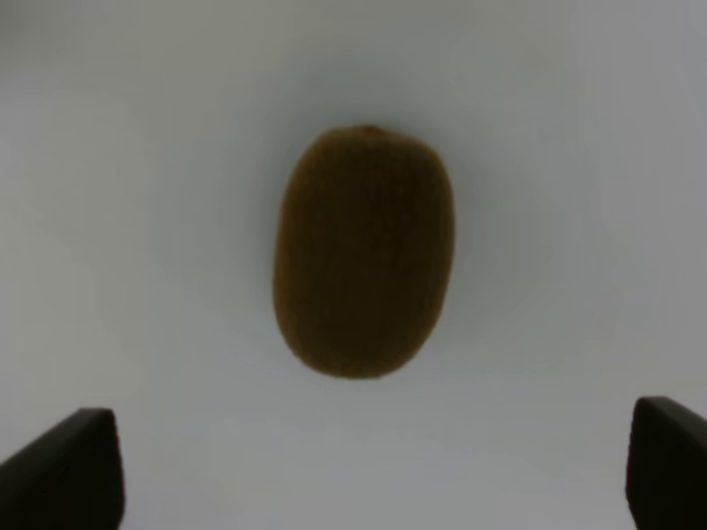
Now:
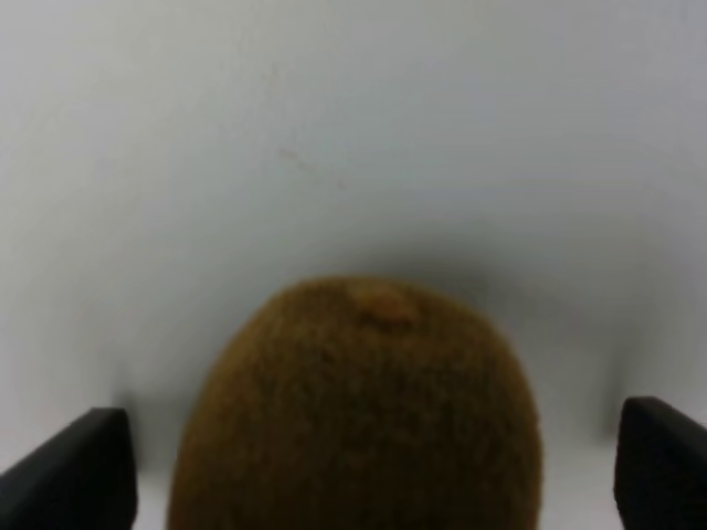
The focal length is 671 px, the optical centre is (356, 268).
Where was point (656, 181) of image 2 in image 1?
[491, 88]
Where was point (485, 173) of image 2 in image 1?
[402, 87]
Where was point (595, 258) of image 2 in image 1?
[465, 133]
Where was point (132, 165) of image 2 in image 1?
[219, 89]
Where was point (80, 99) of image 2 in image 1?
[193, 55]
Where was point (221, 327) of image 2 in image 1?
[268, 182]
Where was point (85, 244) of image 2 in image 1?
[194, 135]
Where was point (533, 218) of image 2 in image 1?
[430, 111]
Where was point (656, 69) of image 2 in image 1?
[481, 29]
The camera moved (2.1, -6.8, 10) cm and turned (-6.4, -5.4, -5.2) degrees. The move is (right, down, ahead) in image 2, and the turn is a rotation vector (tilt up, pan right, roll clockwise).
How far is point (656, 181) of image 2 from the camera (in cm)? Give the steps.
Same point in image 1: (491, 88)
Lens distortion: small
With the camera's turn undone = (491, 88) rotated by (6.4, 5.4, 5.2) degrees = (585, 16)
Shift in y = 16 − 181 = -165 px
Pixels from centre = 16 − 268 = -252 px
Depth = (focal length × move down − pixels from centre × move ahead) / shift = (671 × (-6.8) − (-252) × 10) / (-165) = (-4562.8 − (-2520)) / (-165) = -2042.8 / (-165) = 12.4 cm
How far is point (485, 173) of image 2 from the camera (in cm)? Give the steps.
Same point in image 1: (402, 87)
Lens distortion: small
With the camera's turn undone = (402, 87) rotated by (6.4, 5.4, 5.2) degrees = (490, 9)
Shift in y = 9 − 173 = -164 px
Pixels from centre = 9 − 268 = -259 px
Depth = (focal length × move down − pixels from centre × move ahead) / shift = (671 × (-6.8) − (-259) × 10) / (-164) = (-4562.8 − (-2590)) / (-164) = -1972.8 / (-164) = 12.0 cm
